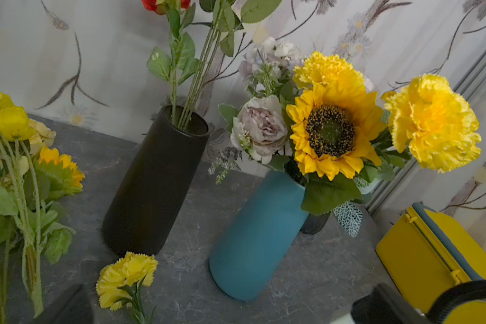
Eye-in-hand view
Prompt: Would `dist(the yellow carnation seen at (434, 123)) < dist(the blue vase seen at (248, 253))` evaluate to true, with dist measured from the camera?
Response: Yes.

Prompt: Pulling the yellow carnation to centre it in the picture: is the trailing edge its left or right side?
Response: Right.

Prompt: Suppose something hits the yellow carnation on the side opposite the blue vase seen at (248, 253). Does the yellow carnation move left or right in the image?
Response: Left.

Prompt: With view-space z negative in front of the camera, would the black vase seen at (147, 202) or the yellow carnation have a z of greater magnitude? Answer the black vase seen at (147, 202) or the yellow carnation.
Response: The black vase.

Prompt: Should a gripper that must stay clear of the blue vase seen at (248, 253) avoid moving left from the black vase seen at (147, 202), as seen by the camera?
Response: No.

